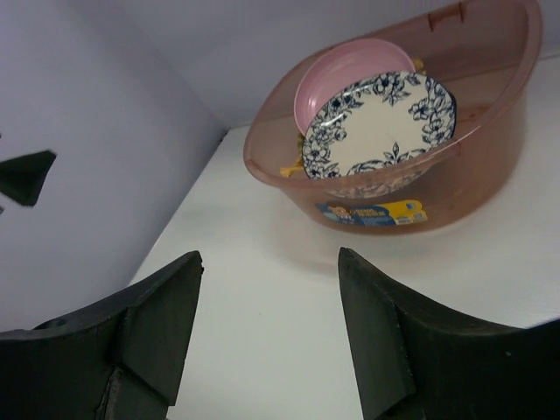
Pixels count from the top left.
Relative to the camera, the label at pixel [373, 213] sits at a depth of 43.9 centimeters.
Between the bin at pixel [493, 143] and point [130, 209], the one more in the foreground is the bin at pixel [493, 143].
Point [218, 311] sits 59.6 centimeters from the camera.
